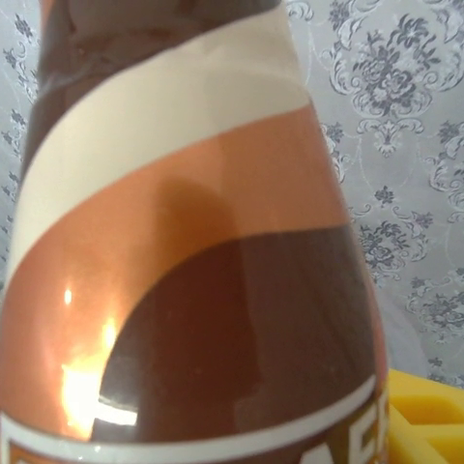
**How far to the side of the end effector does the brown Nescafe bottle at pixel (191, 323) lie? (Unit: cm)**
0.5 cm left

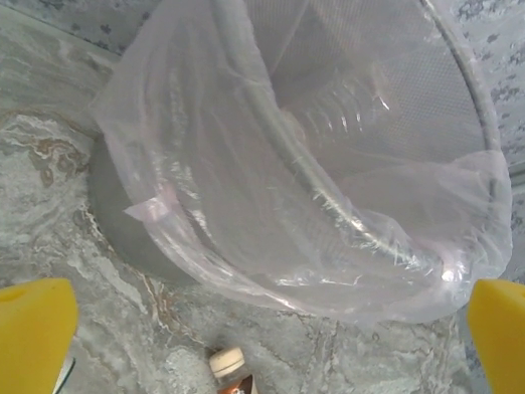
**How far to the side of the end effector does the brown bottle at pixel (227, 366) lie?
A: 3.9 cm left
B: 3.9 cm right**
A

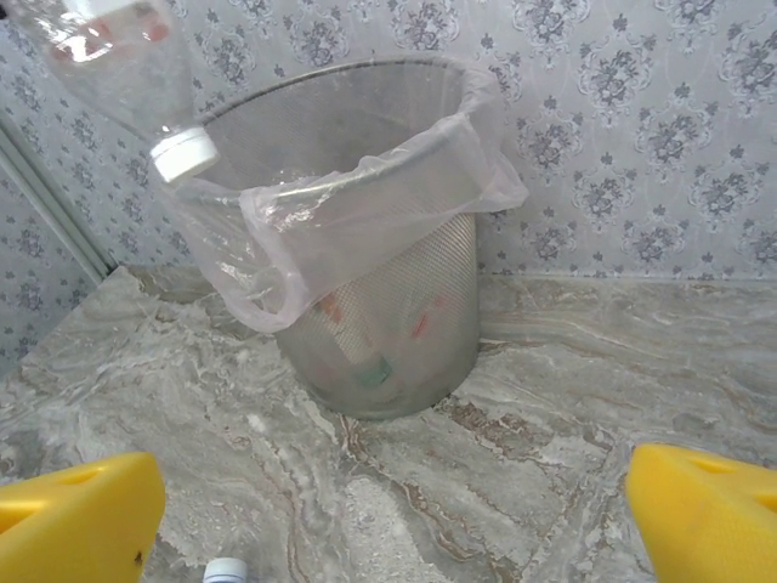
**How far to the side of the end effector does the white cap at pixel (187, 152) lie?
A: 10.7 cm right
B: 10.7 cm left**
B

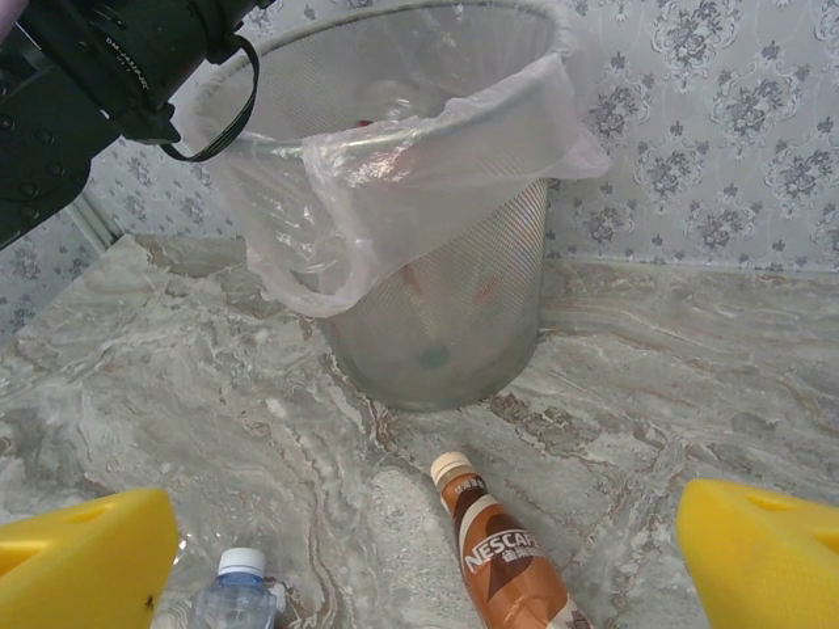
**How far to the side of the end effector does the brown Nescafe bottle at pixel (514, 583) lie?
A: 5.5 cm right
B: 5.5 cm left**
A

